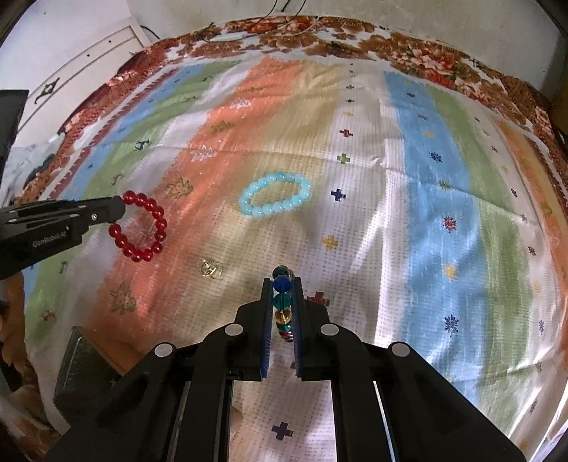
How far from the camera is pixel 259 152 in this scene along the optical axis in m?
0.286

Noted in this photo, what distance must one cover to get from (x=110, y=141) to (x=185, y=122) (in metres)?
0.198

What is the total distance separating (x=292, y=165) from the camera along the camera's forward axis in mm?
269

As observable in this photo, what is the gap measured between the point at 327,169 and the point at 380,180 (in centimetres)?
6.5

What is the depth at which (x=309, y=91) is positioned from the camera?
1.228ft

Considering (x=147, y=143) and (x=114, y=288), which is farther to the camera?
(x=147, y=143)

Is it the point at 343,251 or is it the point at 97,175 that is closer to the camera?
the point at 343,251

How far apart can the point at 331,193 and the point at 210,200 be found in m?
0.137

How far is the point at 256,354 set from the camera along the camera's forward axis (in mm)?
69

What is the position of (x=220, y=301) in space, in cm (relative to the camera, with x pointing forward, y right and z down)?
(19.2, -5.7, 6.3)

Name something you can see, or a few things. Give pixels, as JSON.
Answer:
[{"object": "dark box", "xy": [83, 371]}, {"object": "multicoloured bead bracelet", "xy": [282, 299]}, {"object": "pale blue bead bracelet", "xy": [275, 195]}]

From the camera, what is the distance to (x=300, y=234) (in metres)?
0.222

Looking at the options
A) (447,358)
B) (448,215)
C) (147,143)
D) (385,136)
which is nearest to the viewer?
(447,358)

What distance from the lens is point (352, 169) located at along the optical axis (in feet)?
0.845

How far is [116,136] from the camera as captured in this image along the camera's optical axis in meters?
0.364

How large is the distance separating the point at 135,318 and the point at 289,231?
0.185 metres

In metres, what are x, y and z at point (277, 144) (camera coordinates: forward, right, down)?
(0.291, -0.009, -0.116)

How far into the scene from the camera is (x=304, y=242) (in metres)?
0.218
